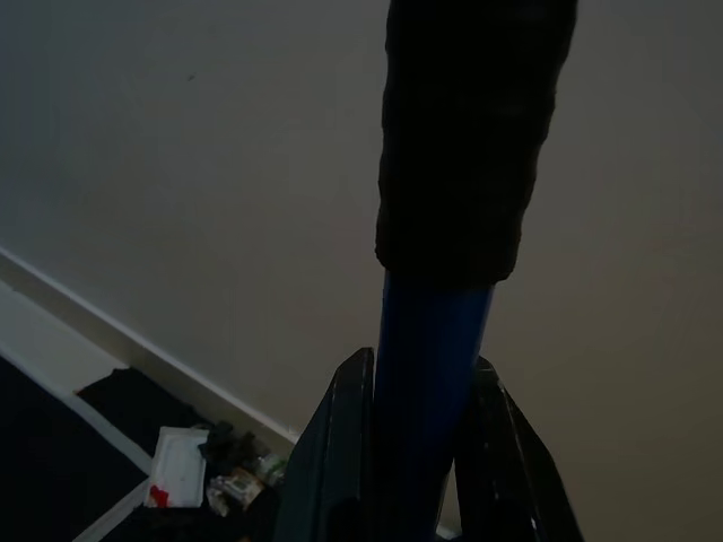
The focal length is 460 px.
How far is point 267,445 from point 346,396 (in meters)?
0.995

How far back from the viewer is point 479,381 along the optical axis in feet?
0.276

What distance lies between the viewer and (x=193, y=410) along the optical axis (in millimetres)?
1056

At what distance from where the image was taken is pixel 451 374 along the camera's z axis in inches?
2.87

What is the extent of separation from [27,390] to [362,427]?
1.173 metres

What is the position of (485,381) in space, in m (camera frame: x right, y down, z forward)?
(0.022, 0.020, 0.085)

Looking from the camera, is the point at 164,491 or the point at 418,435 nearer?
the point at 418,435

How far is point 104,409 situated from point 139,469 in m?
0.173

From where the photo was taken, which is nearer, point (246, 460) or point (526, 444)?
point (526, 444)

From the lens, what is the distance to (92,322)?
112.5 cm

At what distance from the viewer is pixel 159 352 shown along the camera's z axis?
106.3 centimetres

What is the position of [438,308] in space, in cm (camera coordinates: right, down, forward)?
(1.0, 0.5, 6.6)

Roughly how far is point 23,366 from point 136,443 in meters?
0.330

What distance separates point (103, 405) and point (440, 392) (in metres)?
1.123

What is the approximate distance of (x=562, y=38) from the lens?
0.187ft

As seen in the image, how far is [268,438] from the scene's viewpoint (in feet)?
3.217

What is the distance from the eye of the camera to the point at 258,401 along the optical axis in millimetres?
987

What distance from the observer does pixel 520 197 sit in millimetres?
62

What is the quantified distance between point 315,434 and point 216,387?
3.376 feet

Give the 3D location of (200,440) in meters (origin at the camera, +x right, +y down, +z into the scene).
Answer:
(-0.351, 0.357, 0.965)

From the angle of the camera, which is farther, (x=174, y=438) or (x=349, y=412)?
(x=174, y=438)
